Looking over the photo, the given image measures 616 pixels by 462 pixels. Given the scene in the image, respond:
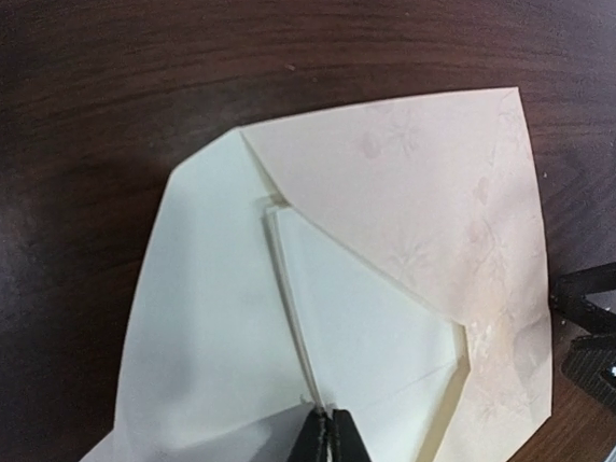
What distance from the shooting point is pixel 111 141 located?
2.87 inches

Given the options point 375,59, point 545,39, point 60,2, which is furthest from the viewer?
point 545,39

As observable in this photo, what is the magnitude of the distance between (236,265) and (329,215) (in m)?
0.03

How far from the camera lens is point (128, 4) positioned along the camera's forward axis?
71 millimetres

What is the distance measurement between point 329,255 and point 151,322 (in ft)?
0.15

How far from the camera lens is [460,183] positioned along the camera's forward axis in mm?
109

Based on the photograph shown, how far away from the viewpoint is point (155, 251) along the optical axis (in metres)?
0.08

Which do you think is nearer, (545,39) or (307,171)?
(307,171)

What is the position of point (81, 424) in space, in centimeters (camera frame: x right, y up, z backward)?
(-5.8, -4.8, -7.0)

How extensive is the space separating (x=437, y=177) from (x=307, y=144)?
0.141 ft

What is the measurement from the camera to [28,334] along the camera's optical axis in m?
0.07

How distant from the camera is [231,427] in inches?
3.32

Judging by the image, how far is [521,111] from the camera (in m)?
0.12

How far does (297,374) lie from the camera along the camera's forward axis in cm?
9.1

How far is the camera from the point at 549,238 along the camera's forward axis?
132mm

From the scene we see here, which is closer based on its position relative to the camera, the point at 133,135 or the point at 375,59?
the point at 133,135

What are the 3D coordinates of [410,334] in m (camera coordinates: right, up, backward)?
(0.031, -0.031, -0.103)

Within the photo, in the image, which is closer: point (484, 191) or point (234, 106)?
point (234, 106)

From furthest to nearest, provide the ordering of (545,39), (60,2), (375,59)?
(545,39)
(375,59)
(60,2)

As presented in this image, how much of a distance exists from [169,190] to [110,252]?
2.0 centimetres

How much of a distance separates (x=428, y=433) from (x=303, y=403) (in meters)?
0.05

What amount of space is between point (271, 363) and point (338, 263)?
31 mm

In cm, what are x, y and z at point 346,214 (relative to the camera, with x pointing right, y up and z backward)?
(1.0, 0.4, -9.4)
